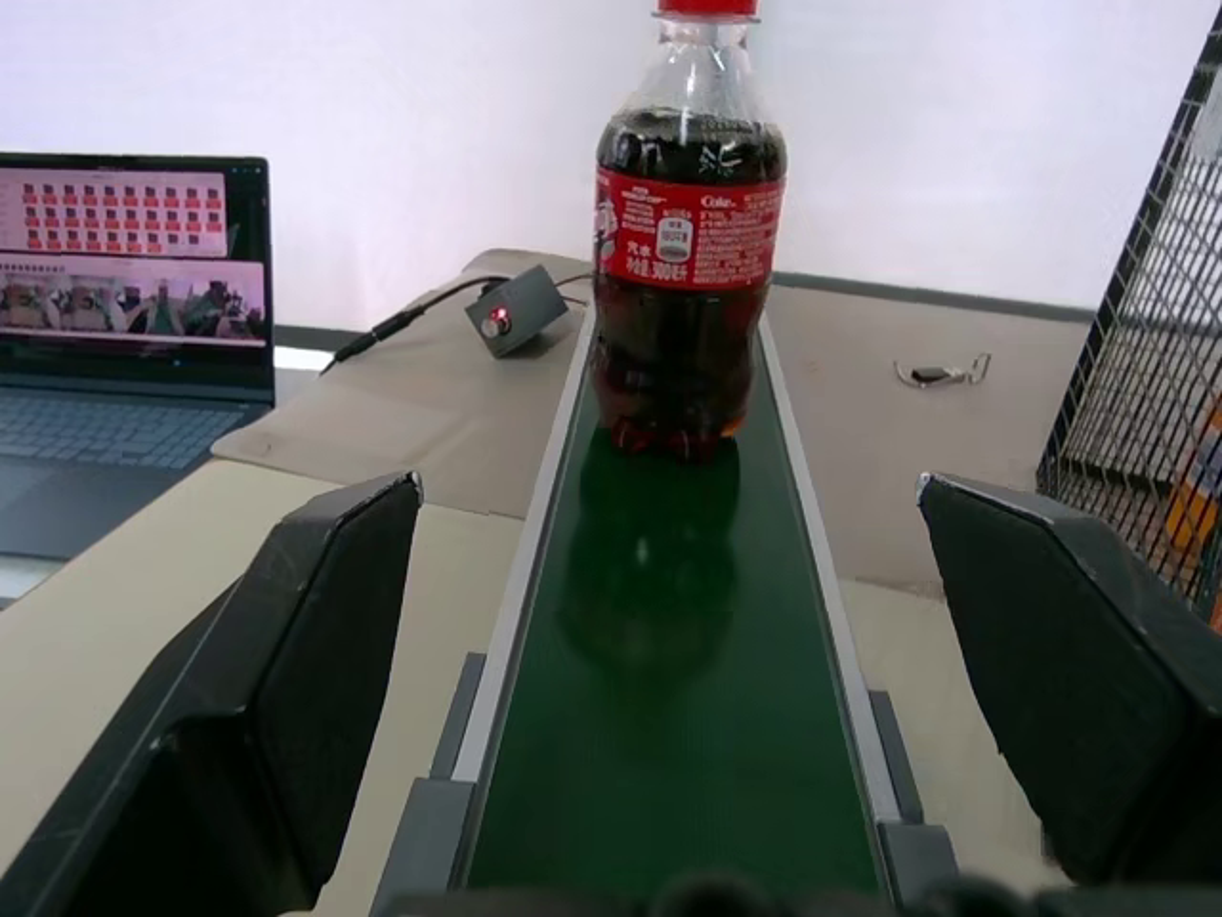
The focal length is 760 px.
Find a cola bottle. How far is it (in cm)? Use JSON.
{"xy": [694, 163], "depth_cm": 23.6}
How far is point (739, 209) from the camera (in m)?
0.242
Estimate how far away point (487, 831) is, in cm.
14.9
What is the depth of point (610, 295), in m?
0.265
